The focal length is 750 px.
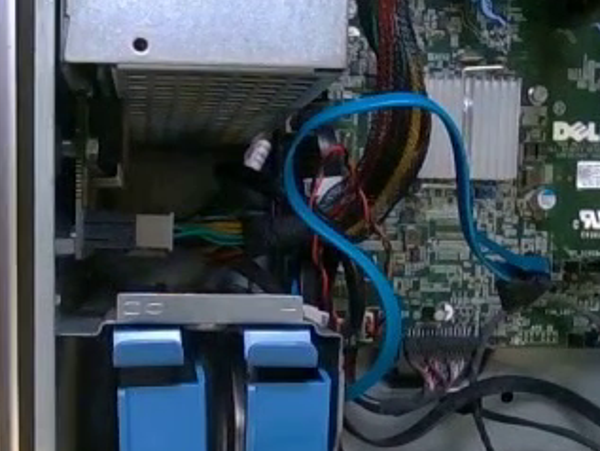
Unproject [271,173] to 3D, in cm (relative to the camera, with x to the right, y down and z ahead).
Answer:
(-1.1, -1.9, 28.1)

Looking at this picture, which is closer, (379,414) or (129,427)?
(129,427)

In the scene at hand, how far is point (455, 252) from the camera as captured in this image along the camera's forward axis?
0.331 meters

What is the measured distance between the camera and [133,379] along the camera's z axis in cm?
17.0

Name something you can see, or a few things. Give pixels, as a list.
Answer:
- light blue cable (290, 182)

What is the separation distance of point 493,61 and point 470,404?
0.143 metres

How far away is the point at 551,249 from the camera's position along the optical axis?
0.341m

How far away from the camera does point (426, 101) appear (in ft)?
0.704

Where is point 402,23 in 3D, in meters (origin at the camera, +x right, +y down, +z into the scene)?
(0.031, -0.064, 0.255)

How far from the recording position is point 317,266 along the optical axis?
10.20 inches

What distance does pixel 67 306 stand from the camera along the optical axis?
0.179 metres

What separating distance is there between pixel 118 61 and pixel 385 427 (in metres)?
0.225

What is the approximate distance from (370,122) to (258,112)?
0.192 ft

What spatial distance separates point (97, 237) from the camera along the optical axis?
185mm

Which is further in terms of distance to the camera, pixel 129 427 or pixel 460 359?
pixel 460 359

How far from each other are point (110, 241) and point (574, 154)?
0.228 meters

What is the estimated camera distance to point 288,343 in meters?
0.173

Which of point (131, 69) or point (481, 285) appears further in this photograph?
point (481, 285)
